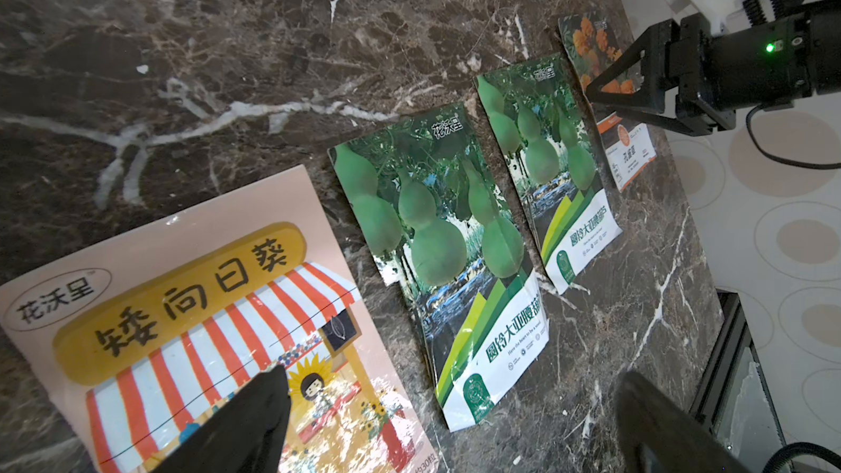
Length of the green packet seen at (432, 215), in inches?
Estimated 6.9 inches.
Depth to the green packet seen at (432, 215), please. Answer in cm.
The green packet seen at (432, 215) sits about 22.1 centimeters away.
